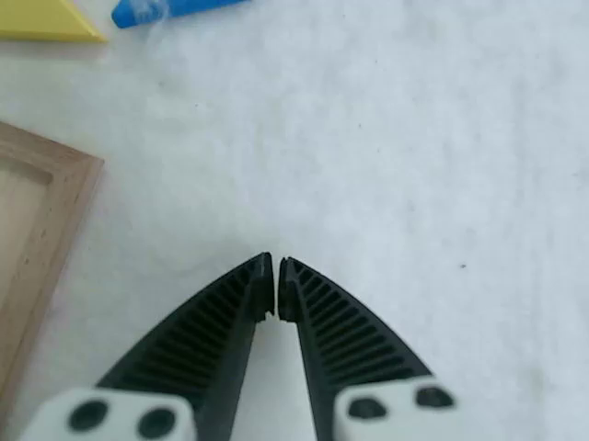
depth from camera for the spot at pixel (272, 152)
In millimetres, please. Reply in plain English.
Answer: From where the picture was taken, the spot at pixel (272, 152) is about 137 mm away.
Please report the distance between the lens and the spot at pixel (464, 98). In millimetres, please. Reply in plain English.
Answer: The spot at pixel (464, 98) has a depth from the camera of 137 mm.
What distance is the spot at pixel (372, 363) from the camera at (millimetres)? Reply in plain English.
Answer: As far as I can tell, the spot at pixel (372, 363) is 89 mm from the camera.
What's the camera's distance to the spot at pixel (165, 381) (millimetres)? Reply in plain English.
Answer: From the viewpoint of this photo, the spot at pixel (165, 381) is 84 mm away.
Depth reading at the spot at pixel (146, 140) (millimetres)? Reply in plain English.
Answer: Measured from the camera, the spot at pixel (146, 140) is 138 mm away.
What depth does the camera see the spot at pixel (34, 168) at (millimetres)? Reply in plain English.
Answer: The spot at pixel (34, 168) has a depth from the camera of 138 mm.
Along the viewing direction, how far away is the spot at pixel (343, 68) (millimetres)? Reply in plain English.
Answer: The spot at pixel (343, 68) has a depth from the camera of 139 mm.
